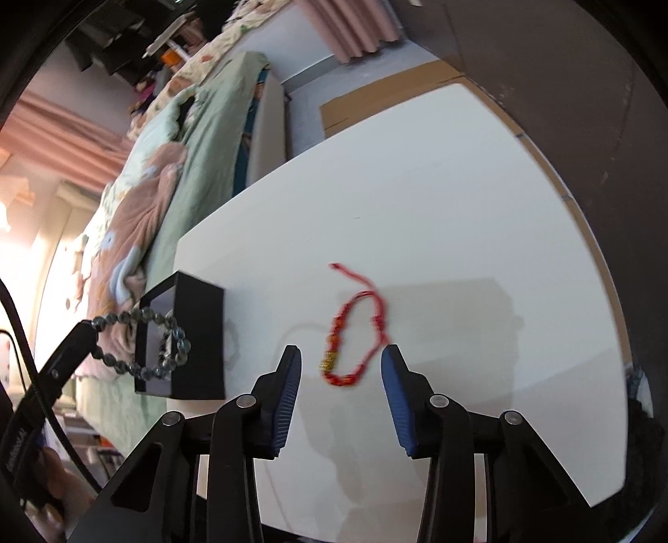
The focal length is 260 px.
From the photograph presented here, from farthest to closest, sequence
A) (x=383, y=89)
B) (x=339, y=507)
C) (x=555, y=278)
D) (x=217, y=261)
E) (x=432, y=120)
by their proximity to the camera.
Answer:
(x=383, y=89) → (x=217, y=261) → (x=432, y=120) → (x=339, y=507) → (x=555, y=278)

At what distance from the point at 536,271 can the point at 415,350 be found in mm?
89

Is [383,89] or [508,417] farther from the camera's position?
[383,89]

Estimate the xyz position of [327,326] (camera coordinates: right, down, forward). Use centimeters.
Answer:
(-0.7, 2.8, 18.2)

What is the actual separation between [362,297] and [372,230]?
51mm

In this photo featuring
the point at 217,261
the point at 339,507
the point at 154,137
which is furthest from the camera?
the point at 154,137

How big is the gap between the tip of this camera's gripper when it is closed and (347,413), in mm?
53

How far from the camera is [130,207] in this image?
0.461 m

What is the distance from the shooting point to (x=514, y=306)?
0.399 feet

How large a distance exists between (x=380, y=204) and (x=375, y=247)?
3.6 centimetres

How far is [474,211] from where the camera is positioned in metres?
0.148

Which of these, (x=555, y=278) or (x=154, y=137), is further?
(x=154, y=137)

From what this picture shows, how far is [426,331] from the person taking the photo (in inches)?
5.76

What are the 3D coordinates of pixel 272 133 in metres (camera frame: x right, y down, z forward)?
(-0.249, -0.586, 0.834)

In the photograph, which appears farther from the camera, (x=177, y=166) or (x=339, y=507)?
(x=177, y=166)

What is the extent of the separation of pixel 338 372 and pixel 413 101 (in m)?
0.256

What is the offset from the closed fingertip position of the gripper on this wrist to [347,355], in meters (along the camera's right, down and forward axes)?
(0.005, 0.009, 0.038)

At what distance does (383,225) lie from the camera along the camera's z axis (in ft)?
0.594

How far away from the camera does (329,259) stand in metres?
0.197

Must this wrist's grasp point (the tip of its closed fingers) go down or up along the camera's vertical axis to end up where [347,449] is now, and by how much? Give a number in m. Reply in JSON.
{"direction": "down", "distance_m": 0.070}

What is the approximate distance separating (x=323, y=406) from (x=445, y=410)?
11.2 centimetres

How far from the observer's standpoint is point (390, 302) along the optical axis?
16.3 centimetres

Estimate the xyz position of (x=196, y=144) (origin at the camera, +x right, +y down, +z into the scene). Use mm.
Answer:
(-366, -369, 517)

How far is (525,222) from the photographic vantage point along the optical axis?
0.419ft

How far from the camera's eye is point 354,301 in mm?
176

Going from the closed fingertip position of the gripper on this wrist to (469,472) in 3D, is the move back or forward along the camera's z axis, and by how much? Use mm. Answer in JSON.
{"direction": "back", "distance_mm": 83}

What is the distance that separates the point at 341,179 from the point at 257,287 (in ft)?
0.406
